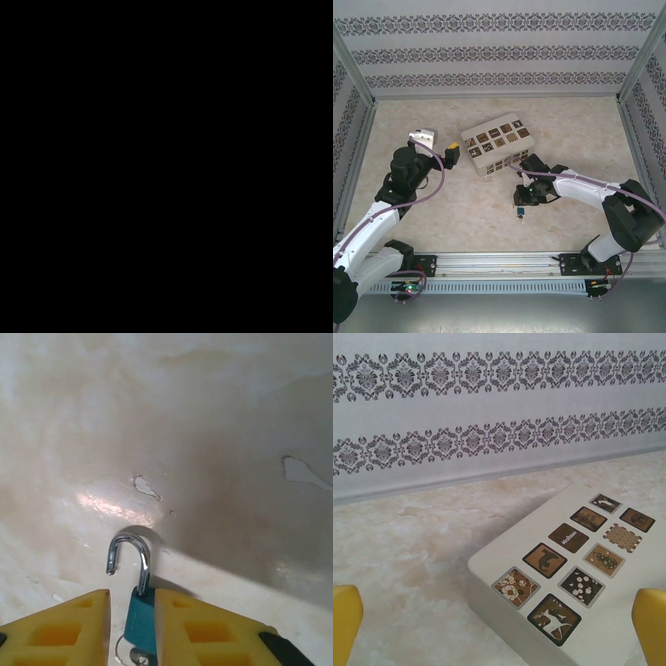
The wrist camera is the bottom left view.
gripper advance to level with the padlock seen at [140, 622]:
0.012m
